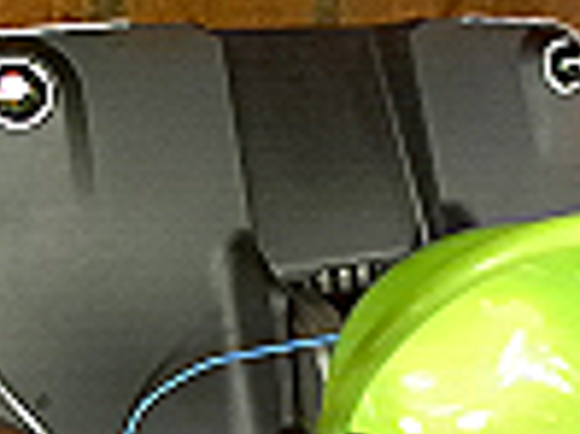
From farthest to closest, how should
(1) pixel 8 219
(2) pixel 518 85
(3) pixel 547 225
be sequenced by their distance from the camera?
(2) pixel 518 85, (1) pixel 8 219, (3) pixel 547 225

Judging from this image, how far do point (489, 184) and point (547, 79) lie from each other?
0.135 meters

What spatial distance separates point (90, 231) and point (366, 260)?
0.835 feet

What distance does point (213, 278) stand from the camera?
415 mm

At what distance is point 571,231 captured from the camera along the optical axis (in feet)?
0.385

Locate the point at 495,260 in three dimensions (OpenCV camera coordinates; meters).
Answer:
(0.044, 0.010, 0.121)

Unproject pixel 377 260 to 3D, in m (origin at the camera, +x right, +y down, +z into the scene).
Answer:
(0.081, 0.042, 0.518)

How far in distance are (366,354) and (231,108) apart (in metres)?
0.341

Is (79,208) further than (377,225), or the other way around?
(377,225)

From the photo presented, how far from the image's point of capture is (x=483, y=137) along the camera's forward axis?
1.842 feet

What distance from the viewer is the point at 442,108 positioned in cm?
54.4

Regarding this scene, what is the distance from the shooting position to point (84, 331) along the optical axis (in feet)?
1.253

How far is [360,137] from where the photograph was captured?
531mm

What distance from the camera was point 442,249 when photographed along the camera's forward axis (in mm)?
134

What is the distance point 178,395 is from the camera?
38.6cm

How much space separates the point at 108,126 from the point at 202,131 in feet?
0.247

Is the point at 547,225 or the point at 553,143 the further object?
the point at 553,143
